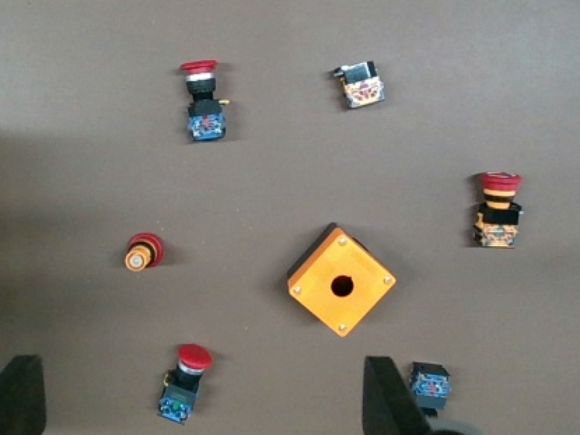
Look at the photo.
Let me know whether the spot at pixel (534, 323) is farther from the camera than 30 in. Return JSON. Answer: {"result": false}
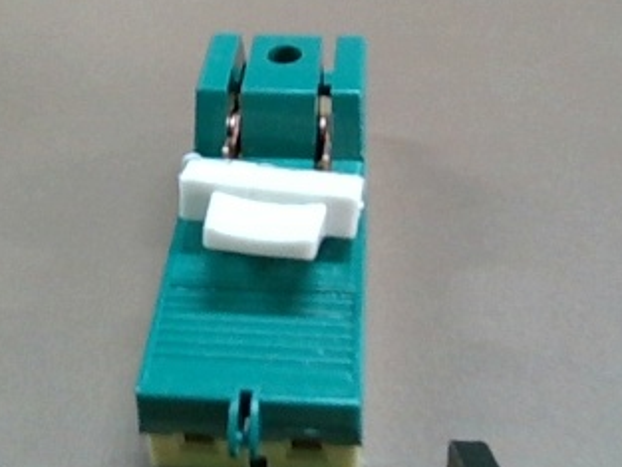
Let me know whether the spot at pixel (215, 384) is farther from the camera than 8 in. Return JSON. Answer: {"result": false}
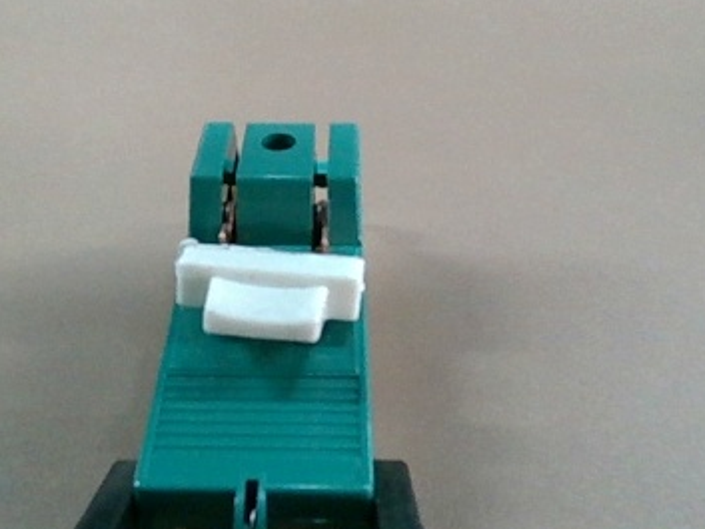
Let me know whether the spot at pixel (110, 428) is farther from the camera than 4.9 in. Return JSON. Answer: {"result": true}
